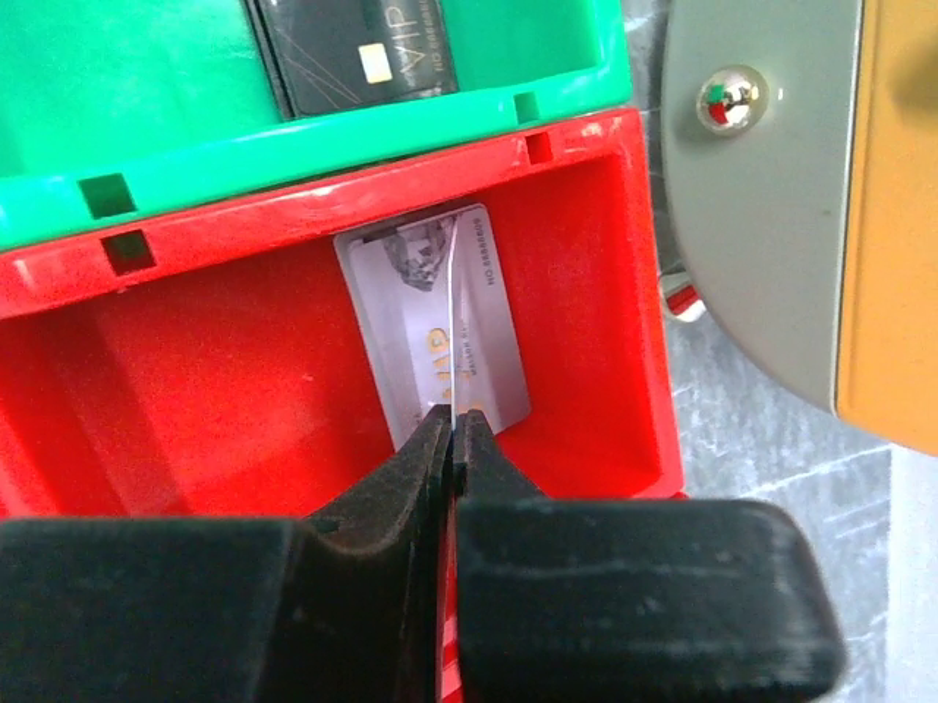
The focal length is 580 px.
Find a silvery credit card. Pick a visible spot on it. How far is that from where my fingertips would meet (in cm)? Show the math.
Where the fingertips would meet: at (467, 412), depth ≈ 14.9 cm
Silvery credit card: at (425, 281), depth ≈ 20.1 cm
Ahead = object depth - fingertip depth = 20.1 - 14.9 = 5.2 cm
Right of the fingertips ≈ -1.6 cm
Down from the fingertips ≈ -4.0 cm
Straight-line distance = √(ahead² + right² + down²) = √(5.2² + (-1.6)² + (-4.0)²) = 6.8 cm
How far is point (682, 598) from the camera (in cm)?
3.0
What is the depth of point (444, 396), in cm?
21.5
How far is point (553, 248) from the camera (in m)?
0.186
